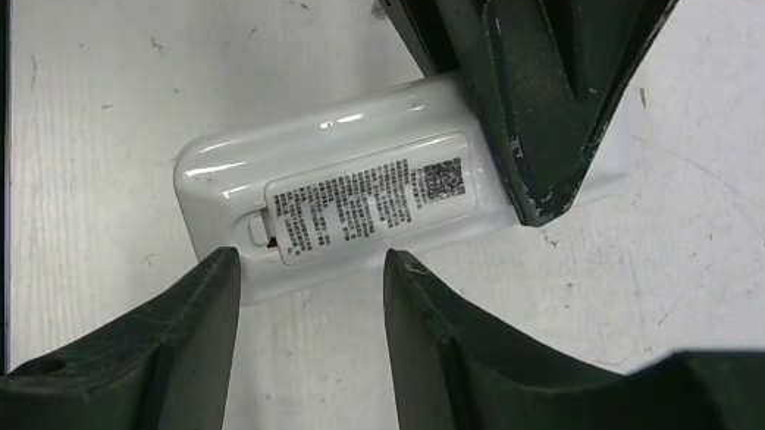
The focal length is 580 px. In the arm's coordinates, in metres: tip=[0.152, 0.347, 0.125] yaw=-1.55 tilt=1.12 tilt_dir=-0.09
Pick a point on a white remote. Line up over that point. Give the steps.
White remote: at (354, 194)
Going straight down, the gripper lands at: (305, 267)
Offset right in the picture ~ 0.011 m
Offset up in the picture ~ 0.019 m
Picture right, in the arm's axes = (cos(yaw), sin(yaw)) = (cos(-1.55), sin(-1.55)) = (0.021, -1.000)
Picture up, in the arm's axes = (-sin(yaw), cos(yaw)) = (1.000, 0.021)
Move = offset right * picture right + offset up * picture up = 0.011 * (0.021, -1.000) + 0.019 * (1.000, 0.021) = (0.019, -0.011) m
New position = tip + move = (0.152, 0.347) + (0.019, -0.011) = (0.171, 0.336) m
Distance to move = sqrt(0.019**2 + (-0.011)**2) = 0.022 m
Already lined up (within 0.02 m)? 0.022 >= 0.02, so no
